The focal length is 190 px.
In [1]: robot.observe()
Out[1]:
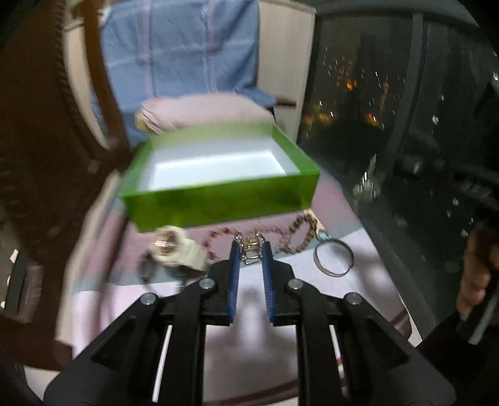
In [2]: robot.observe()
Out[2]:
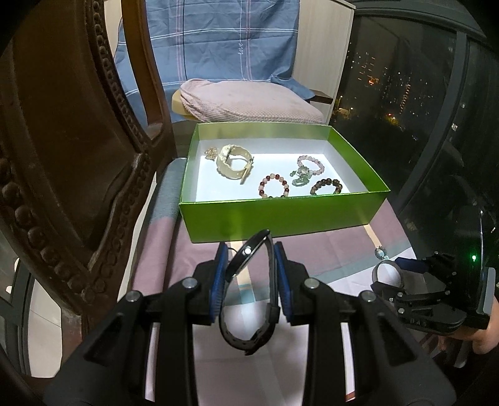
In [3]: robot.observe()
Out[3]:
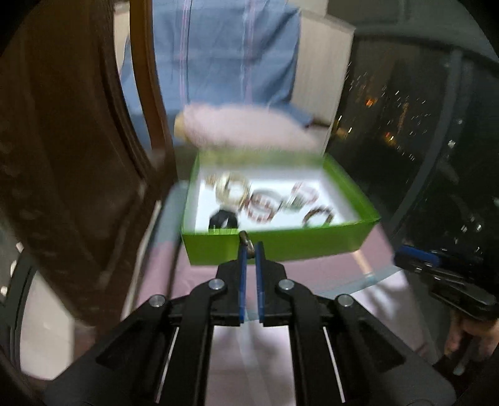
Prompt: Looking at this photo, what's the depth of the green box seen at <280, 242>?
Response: Around 0.231 m.

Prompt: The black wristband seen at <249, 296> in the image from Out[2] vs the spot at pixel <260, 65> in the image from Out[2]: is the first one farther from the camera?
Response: No.

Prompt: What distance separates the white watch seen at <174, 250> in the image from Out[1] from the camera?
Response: Somewhere near 0.169 m.

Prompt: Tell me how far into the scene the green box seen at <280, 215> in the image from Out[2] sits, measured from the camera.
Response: 0.212 m from the camera.

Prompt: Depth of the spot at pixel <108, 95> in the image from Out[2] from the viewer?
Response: The depth is 0.124 m.

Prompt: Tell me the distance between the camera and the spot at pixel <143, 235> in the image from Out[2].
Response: Approximately 0.190 m.

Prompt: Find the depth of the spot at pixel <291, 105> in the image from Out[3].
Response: Around 0.993 m.

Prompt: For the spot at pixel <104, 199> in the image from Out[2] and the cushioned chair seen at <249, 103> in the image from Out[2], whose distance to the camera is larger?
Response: I think the cushioned chair seen at <249, 103> in the image from Out[2].

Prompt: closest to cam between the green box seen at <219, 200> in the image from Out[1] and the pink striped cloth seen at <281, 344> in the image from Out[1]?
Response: The pink striped cloth is closer.

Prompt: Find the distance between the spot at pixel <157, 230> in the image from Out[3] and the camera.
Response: I'd estimate 0.240 m.

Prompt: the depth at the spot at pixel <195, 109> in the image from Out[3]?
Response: It's 0.545 m away.

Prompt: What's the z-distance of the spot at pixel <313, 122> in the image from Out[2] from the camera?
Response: Somewhere near 0.401 m.

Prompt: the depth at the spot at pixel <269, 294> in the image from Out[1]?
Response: Its depth is about 0.074 m.

